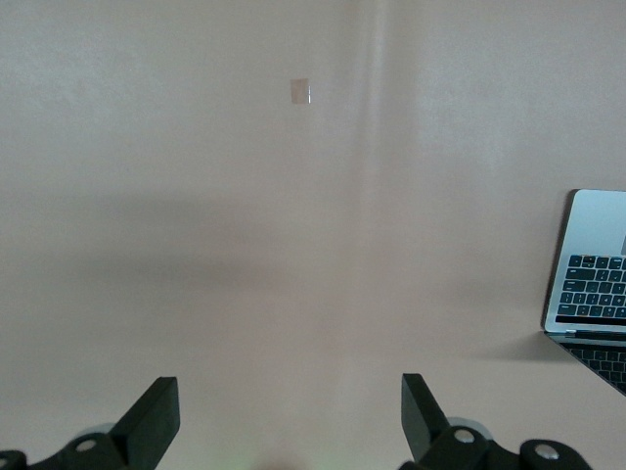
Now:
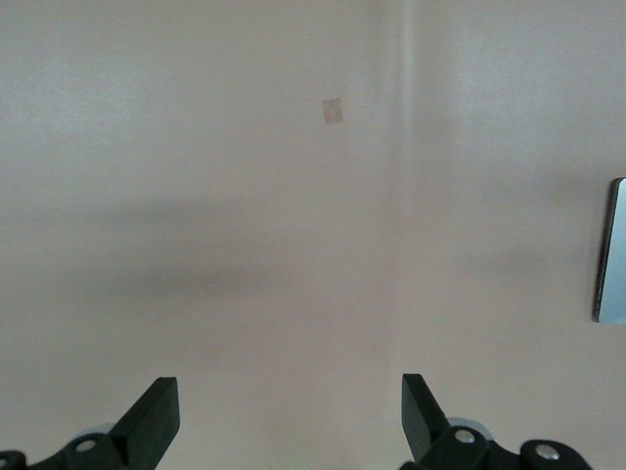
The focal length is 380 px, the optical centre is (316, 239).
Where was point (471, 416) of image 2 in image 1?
hidden
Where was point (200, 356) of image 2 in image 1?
[146, 326]
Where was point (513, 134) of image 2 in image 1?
[477, 134]
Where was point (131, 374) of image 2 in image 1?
[75, 338]
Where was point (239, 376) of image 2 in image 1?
[184, 350]
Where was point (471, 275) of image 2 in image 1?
[425, 271]
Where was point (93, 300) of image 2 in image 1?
[42, 257]
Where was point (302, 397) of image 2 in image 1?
[247, 377]
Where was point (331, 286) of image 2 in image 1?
[284, 268]
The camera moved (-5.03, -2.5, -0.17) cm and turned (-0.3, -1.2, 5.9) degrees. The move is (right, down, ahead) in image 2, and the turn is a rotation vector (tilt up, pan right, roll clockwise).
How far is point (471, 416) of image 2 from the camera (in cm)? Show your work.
Same point in image 1: hidden, so can't triangulate
Depth ≈ 59.5 cm
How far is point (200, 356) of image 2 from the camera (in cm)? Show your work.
Same point in image 1: (146, 326)
Lens distortion: small
With the camera's turn undone = (146, 326) rotated by (0.3, 1.2, -5.9) degrees = (165, 340)
Parallax in x = 165 - 200 = -35 px
Pixels from centre = 165 - 316 = -151 px
Depth = (focal length · move right - pixels from centre · move ahead) / parallax = (380 · (-5.03) - (-151) · (-0.17)) / (-35) = (-1911.4 - 25.67) / (-35) = -1937.07 / (-35) = 55.3 cm
